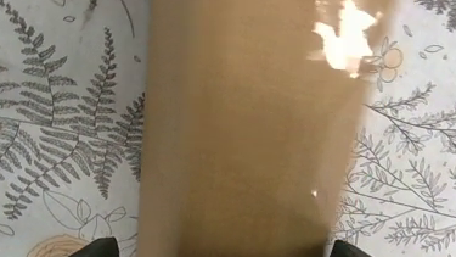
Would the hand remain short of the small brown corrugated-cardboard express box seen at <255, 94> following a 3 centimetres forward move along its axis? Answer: No
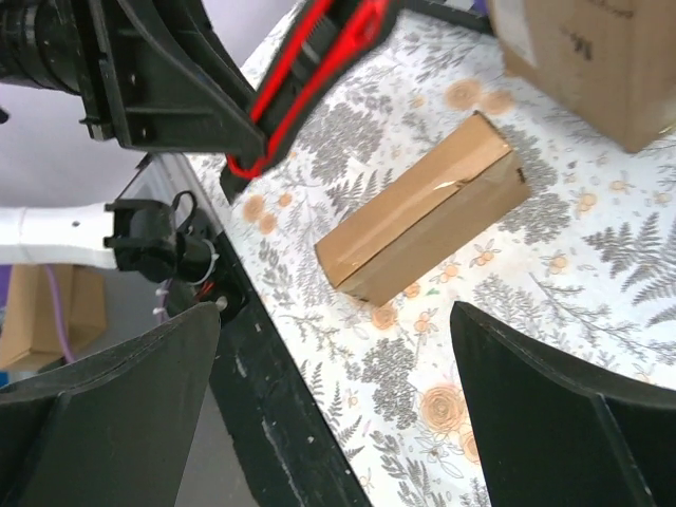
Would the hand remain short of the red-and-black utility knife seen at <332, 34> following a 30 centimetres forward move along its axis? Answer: No
